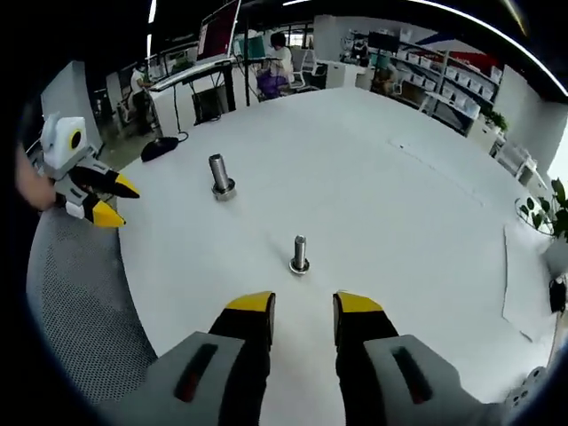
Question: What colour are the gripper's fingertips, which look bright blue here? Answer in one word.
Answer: Yellow

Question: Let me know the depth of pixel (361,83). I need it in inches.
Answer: I'd say 126.0 in.

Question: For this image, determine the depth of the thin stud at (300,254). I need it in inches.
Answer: That's 6.8 in.

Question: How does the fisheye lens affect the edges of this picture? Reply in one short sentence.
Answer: The edges are curved and fade to black in the corners.

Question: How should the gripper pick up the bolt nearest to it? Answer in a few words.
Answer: Grip its upright shaft and lift

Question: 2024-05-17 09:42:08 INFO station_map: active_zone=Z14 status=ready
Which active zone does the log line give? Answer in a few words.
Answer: Zone Z14

